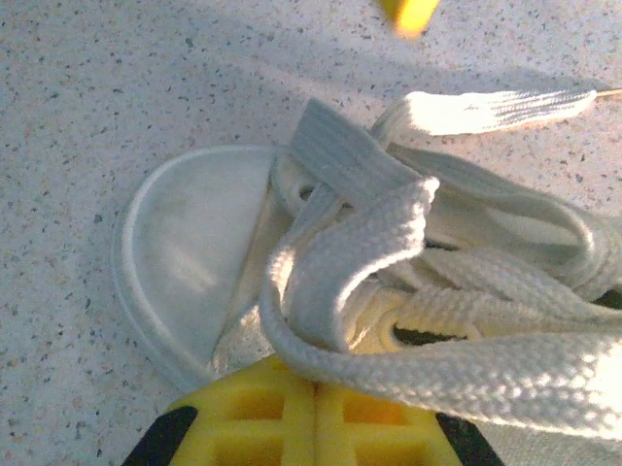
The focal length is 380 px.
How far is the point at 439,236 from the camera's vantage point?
9.8 cm

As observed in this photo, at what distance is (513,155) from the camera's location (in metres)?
0.178

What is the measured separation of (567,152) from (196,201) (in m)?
0.172

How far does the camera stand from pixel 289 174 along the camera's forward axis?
11.4 cm

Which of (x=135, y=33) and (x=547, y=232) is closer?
(x=547, y=232)

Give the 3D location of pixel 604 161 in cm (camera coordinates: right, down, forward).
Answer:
(13.9, -3.4, 17.7)

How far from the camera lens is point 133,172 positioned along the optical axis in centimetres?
17.5

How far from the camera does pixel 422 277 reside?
9.3cm

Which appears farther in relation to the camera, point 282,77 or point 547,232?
point 282,77

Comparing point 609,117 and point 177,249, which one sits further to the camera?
point 609,117

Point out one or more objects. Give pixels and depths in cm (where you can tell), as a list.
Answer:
- table (79, 97): 19.1 cm
- toe cap (186, 248): 10.7 cm
- thick lace (437, 380)

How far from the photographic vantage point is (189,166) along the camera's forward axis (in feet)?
0.391

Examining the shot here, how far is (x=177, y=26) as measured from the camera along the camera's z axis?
0.688ft

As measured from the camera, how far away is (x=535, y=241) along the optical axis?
0.284 feet

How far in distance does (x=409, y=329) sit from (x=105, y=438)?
0.119 metres

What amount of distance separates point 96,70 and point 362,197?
18.2cm

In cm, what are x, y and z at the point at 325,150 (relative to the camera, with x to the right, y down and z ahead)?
(0.4, -2.3, 10.6)

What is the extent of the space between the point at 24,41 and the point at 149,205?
17.2cm
